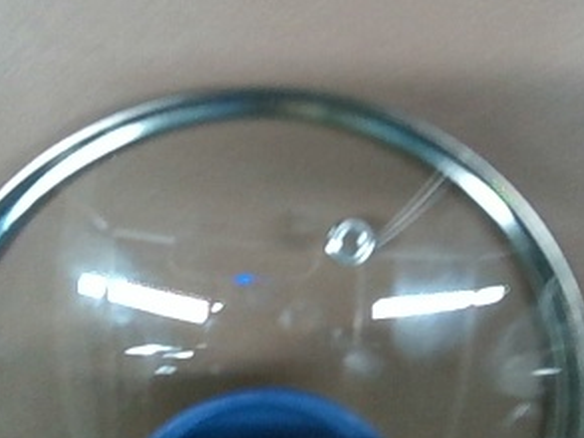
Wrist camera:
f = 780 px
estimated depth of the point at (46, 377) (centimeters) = 20.2
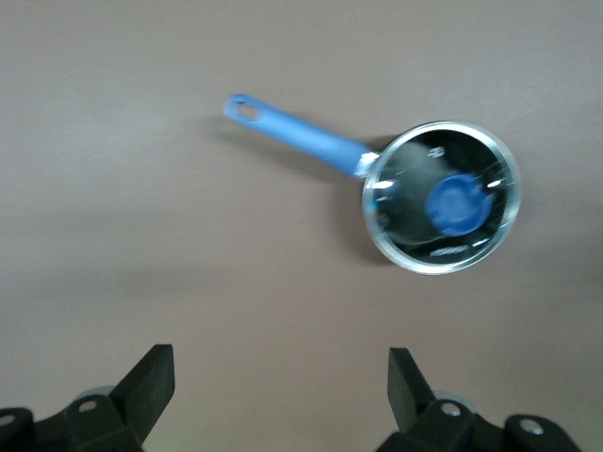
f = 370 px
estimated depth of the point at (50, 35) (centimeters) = 46.4
